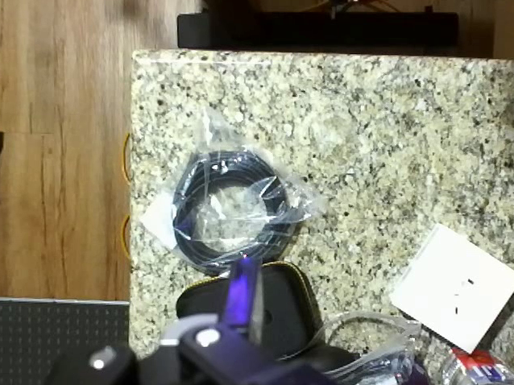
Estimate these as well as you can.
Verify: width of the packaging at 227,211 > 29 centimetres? No.
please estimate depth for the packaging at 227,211 Around 65.6 centimetres.
